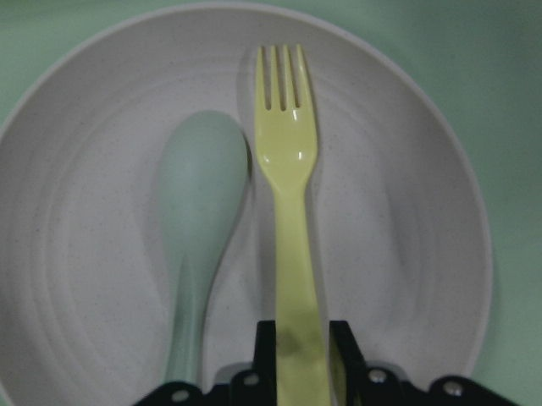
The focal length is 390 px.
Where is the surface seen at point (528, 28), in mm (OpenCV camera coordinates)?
(108, -74, 165)

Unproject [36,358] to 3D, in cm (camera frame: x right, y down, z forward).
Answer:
(-9.9, 6.5, 16.5)

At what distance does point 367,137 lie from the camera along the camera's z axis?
6.46 inches

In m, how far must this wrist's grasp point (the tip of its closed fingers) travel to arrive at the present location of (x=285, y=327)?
0.01

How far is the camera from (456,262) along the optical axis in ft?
0.51

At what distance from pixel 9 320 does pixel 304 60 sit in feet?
0.53

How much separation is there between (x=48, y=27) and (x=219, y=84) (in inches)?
3.25

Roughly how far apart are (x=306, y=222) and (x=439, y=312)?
0.07 m

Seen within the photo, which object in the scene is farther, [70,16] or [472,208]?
[70,16]

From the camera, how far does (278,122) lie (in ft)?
0.54

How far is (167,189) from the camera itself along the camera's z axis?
163mm

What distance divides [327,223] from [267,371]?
7.1 centimetres

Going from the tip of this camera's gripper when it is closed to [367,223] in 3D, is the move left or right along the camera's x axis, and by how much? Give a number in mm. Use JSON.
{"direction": "right", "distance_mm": 29}

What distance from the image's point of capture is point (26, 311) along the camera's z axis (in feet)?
0.54

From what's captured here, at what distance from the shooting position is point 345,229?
17.0 centimetres

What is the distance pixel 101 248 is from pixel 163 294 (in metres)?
0.03

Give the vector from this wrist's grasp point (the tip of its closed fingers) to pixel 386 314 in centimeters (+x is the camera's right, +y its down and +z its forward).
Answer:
(3.7, -1.0, 0.9)

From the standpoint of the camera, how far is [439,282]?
15.9 cm

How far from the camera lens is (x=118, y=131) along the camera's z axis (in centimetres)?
16.8

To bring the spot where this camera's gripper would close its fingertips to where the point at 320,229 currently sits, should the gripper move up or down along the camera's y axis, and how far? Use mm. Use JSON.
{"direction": "up", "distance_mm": 47}

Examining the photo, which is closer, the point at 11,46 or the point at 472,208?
the point at 472,208

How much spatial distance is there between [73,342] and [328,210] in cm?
12.6

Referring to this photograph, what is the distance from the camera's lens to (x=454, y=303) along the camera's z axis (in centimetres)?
15.7

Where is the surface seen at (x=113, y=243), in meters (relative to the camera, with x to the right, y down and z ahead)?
(-0.070, 0.017, 0.173)

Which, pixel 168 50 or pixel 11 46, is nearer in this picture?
pixel 168 50
